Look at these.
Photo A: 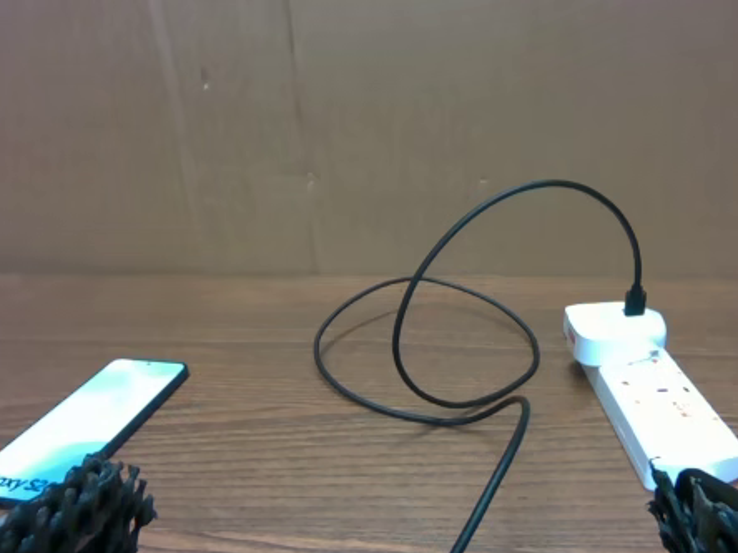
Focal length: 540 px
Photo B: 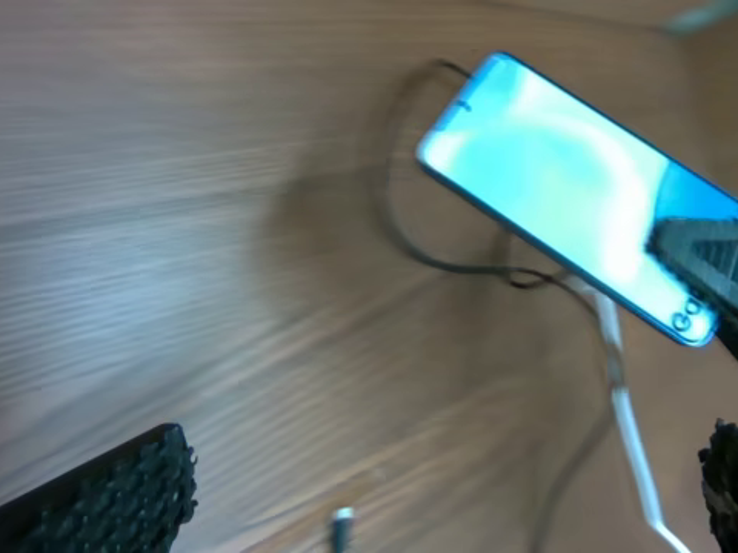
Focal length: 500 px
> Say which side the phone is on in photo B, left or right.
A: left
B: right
B
